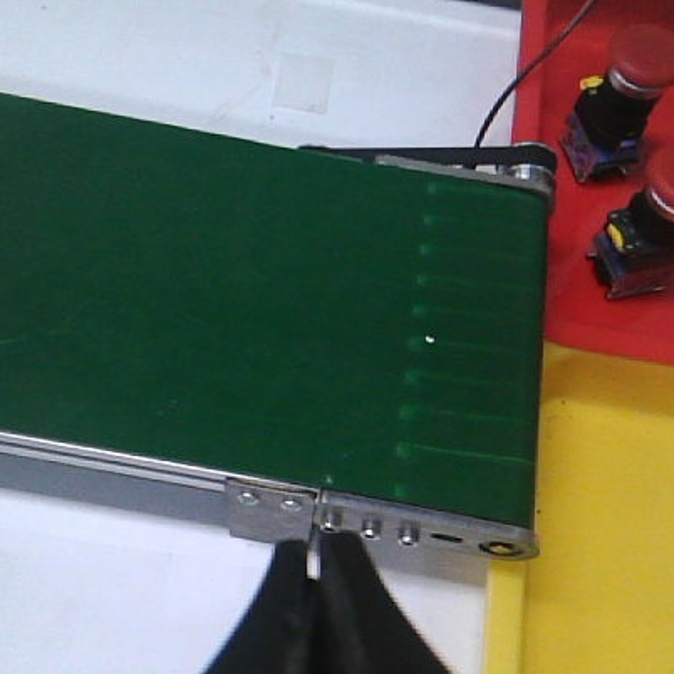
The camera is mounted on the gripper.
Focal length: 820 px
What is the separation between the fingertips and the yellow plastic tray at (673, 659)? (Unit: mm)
279
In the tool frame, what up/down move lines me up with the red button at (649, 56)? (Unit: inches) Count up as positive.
+2.9
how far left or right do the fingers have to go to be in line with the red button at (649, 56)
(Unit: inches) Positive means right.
+6.0
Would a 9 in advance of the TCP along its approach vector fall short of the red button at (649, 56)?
yes
